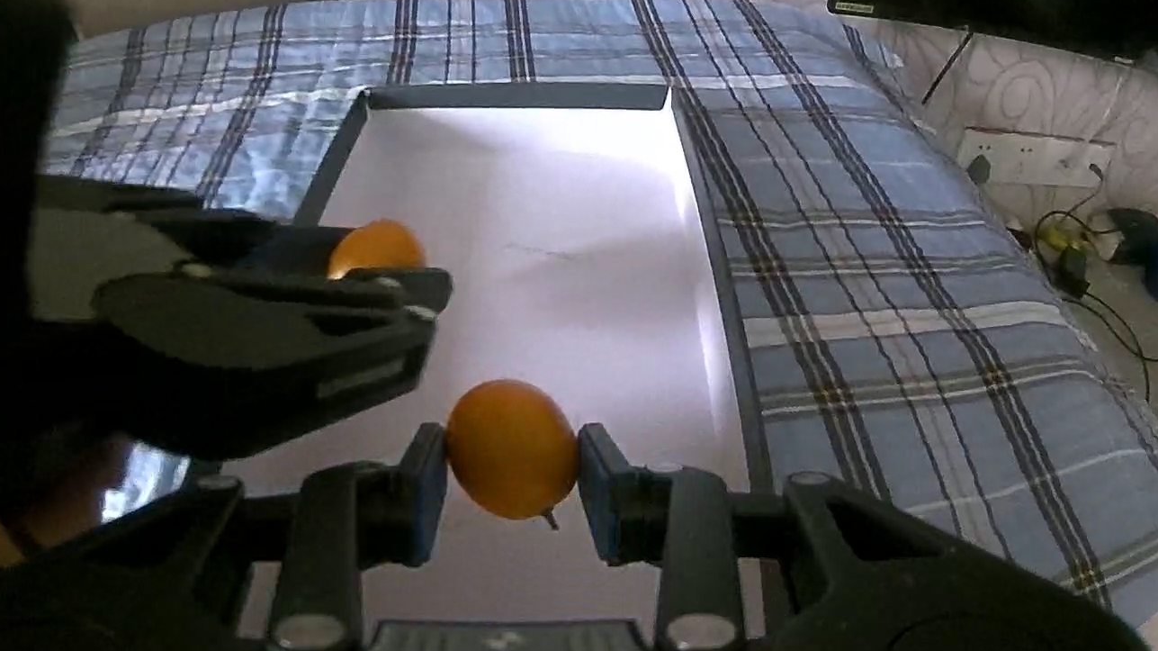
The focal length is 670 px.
Would a rightward swipe starting at the small orange at (508, 439), as seen by the camera, head toward the socket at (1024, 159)?
yes

If the arm was aimed at the small orange at (508, 439) but stopped at the socket, on which side of its target did it miss, left or right?
right

Does the small orange at (508, 439) fail to be farther from the lens than the socket?
yes

